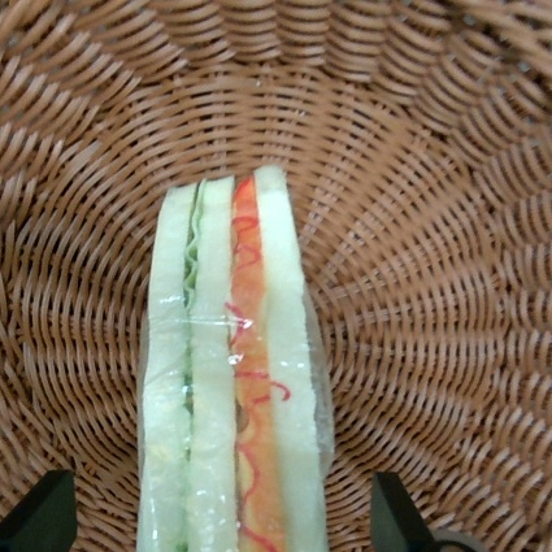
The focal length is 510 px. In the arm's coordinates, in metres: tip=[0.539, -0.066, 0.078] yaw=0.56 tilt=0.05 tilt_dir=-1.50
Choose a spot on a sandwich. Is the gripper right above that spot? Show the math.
Sandwich: at (234, 429)
Going straight down, the gripper lands at: (227, 479)
Error right in the image ≈ 0.004 m
Error up in the image ≈ 0.028 m
Image right, in the arm's axes = (cos(yaw), sin(yaw)) = (cos(0.56), sin(0.56)) = (0.847, 0.531)
Image up, in the arm's axes = (-sin(yaw), cos(yaw)) = (-0.531, 0.847)
Move = error right · image right + error up · image up = 0.004 · (0.847, 0.531) + 0.028 · (-0.531, 0.847) = (-0.011, 0.026) m
Target = tip + move = (0.539, -0.066) + (-0.011, 0.026) = (0.528, -0.040) m
Distance to move = √((-0.011)² + 0.026²) = 0.028 m
Lined up (within 0.02 m)? 0.028 ≥ 0.02, so no
